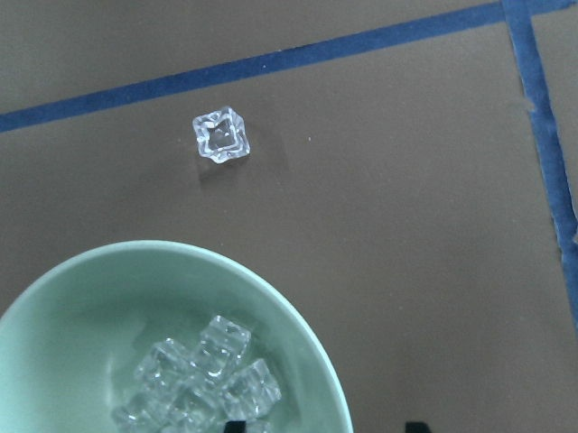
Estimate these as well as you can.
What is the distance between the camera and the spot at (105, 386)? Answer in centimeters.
approx. 18.7 centimeters
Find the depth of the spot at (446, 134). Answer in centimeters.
approx. 18.3 centimeters
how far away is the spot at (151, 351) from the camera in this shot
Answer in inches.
approx. 7.4 inches
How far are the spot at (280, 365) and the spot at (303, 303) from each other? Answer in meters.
approx. 0.028 meters
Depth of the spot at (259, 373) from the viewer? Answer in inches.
approx. 7.1 inches
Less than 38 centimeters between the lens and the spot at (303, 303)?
yes
